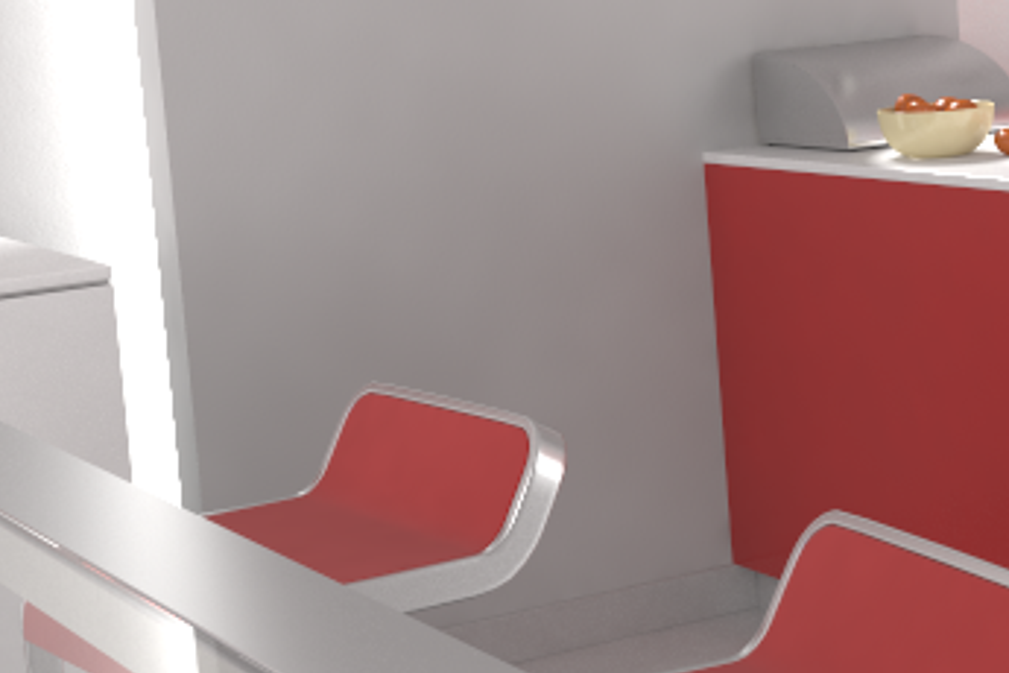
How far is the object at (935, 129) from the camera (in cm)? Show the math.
Opposite edges: (878, 123), (993, 114)
Actual size ≈ 19.9 cm
Size in pixels = √((993 - 878)² + (123 - 114)²) = 115 px
Focal length ≈ 2590 px
Depth = focal length × actual size / size in pixels = 2590 × 19.9 / 115 = 448.2 cm
